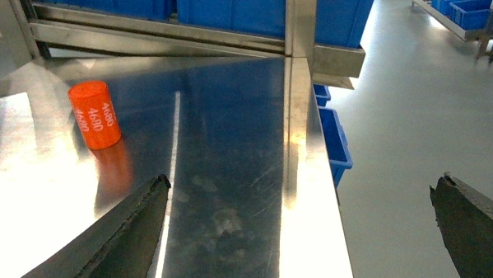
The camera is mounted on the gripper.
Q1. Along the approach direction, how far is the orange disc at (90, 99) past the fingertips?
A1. In the pointing direction, the distance still to close between the jaws and the orange disc at (90, 99) is 28.4 centimeters.

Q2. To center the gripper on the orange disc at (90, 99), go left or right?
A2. The side of the gripper that the orange disc at (90, 99) is on is the left.

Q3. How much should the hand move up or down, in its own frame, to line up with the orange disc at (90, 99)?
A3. For the arm to point straight at the orange disc at (90, 99), its up/down shift in gripper coordinates is 12.5 centimeters down.

